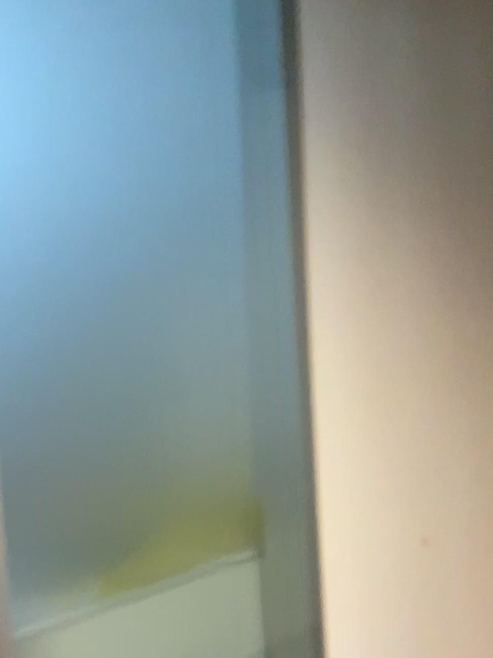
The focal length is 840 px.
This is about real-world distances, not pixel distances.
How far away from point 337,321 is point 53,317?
38cm

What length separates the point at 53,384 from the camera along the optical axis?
37.9 inches

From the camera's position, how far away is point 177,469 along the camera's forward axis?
1.09 meters

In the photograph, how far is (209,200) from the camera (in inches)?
43.7

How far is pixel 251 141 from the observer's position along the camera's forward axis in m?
1.12

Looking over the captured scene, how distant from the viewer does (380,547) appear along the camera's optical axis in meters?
1.21

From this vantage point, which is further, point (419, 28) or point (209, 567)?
point (419, 28)

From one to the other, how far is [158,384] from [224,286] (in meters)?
0.16

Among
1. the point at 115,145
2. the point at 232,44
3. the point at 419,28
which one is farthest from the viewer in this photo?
the point at 419,28

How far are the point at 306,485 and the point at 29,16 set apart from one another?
67cm

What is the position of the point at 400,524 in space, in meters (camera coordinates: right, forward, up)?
(0.23, 1.22, -0.29)

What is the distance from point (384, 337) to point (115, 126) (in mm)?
463

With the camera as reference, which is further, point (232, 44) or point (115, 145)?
point (232, 44)

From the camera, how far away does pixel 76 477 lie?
0.99 metres

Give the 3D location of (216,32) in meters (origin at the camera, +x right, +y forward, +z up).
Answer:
(-0.04, 1.10, 0.38)

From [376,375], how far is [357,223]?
21 centimetres

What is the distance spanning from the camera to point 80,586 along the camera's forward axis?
101cm

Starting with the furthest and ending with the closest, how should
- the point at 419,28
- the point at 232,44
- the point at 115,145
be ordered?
1. the point at 419,28
2. the point at 232,44
3. the point at 115,145

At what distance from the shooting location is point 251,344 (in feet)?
3.74

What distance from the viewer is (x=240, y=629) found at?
1147 mm

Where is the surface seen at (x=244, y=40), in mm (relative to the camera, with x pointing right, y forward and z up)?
(-3, 1106, 369)

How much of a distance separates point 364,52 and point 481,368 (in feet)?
1.75
